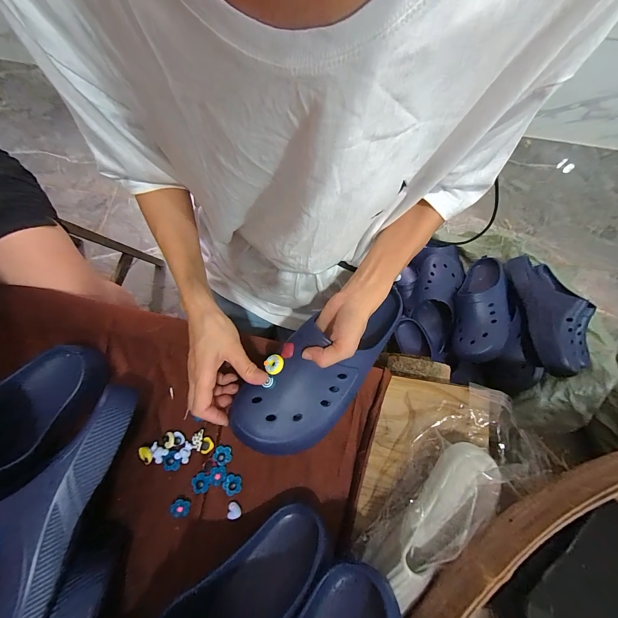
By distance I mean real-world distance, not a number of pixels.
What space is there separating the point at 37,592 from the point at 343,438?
1.139 ft

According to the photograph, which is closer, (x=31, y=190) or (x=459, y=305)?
(x=31, y=190)

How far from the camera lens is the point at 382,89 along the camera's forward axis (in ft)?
0.558

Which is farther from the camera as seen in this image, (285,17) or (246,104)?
(246,104)

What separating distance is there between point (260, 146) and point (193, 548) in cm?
47.8

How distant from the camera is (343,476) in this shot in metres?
0.389

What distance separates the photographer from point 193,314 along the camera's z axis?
0.317 meters

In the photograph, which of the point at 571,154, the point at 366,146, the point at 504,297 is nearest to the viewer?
the point at 366,146

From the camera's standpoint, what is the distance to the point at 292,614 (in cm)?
27.0

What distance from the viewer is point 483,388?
16.31 inches

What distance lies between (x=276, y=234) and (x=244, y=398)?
20.1 centimetres

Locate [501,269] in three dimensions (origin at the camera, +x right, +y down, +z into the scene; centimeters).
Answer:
(50.6, -10.3, 72.6)

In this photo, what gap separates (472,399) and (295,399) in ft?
0.871

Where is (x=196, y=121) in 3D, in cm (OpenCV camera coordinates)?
(-8.6, -14.3, 21.0)

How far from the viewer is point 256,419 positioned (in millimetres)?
325

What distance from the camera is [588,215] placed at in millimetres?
1353

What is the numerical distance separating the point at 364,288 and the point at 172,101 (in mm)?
247

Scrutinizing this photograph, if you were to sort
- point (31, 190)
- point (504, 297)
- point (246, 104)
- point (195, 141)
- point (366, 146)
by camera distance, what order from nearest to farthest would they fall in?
1. point (246, 104)
2. point (366, 146)
3. point (195, 141)
4. point (31, 190)
5. point (504, 297)

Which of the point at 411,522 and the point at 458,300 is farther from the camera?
the point at 458,300

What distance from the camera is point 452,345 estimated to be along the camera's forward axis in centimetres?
71.9

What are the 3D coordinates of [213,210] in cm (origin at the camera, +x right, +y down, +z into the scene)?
(-10.4, -10.8, 30.3)

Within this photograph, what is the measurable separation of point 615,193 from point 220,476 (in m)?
2.111

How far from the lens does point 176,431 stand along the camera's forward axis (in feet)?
1.292
